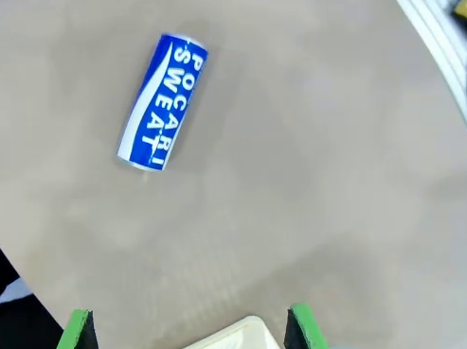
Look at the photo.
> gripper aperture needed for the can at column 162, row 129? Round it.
5 centimetres
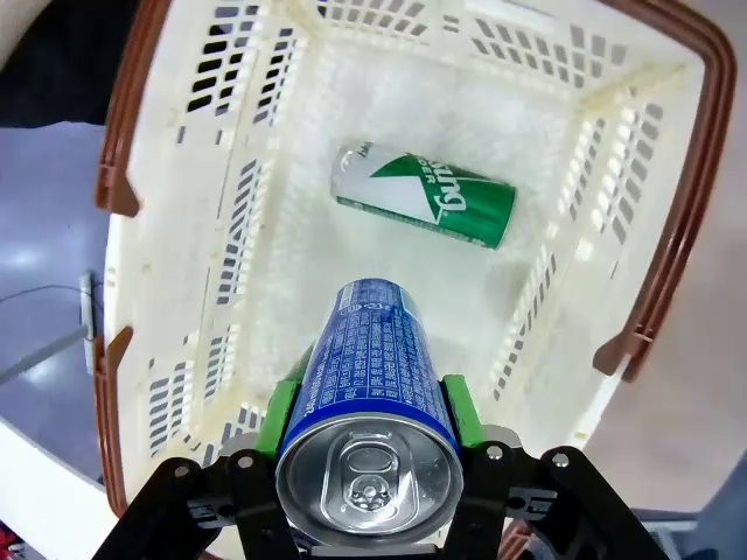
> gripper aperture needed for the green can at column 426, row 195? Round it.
5 centimetres
